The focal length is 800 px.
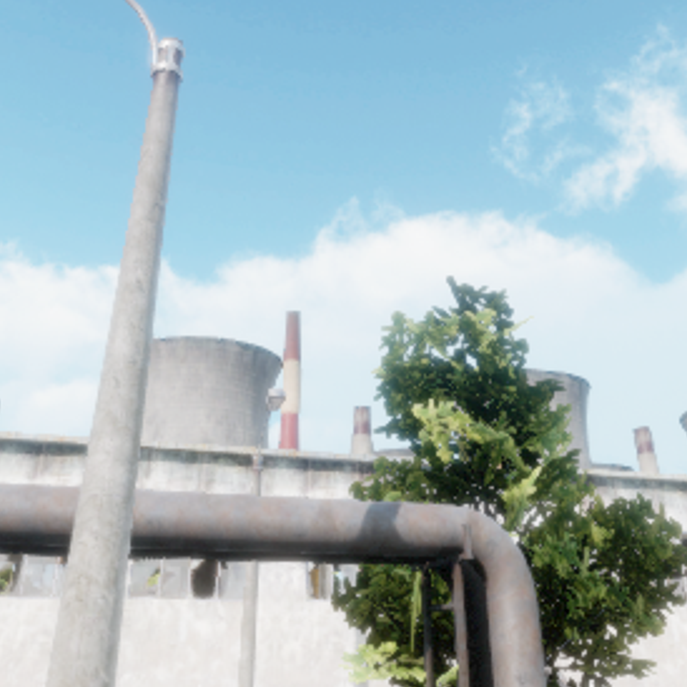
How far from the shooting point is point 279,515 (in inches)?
373

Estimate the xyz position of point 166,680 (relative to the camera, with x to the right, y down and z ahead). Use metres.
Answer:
(-5.30, 9.74, 26.77)

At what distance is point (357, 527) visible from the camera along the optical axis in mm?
9690

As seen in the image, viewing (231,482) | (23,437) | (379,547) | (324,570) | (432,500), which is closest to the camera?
(379,547)

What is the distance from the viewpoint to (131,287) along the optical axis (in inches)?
255

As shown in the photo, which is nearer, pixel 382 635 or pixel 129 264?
pixel 129 264

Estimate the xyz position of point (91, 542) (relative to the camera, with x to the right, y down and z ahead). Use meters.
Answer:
(-1.71, 1.28, 5.85)

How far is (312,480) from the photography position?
98.1 ft

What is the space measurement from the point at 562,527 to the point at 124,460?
8.25m

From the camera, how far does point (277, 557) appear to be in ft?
34.5

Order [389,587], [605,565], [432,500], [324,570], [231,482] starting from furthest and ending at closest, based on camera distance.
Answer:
[324,570], [231,482], [432,500], [605,565], [389,587]

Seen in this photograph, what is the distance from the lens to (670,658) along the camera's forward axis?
104ft

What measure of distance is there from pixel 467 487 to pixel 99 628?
6.64 m

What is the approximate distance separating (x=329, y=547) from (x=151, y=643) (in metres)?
19.3

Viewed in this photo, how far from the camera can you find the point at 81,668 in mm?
5610

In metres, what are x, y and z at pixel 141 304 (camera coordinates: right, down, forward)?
(-1.60, -0.36, 6.46)

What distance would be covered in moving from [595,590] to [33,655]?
1991 cm

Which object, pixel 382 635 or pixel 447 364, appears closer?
pixel 382 635

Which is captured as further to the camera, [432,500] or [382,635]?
[432,500]

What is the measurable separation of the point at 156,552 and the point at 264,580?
749 inches

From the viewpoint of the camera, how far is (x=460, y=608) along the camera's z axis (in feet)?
32.8

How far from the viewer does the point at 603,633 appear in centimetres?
1156

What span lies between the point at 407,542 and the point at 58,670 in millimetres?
4959
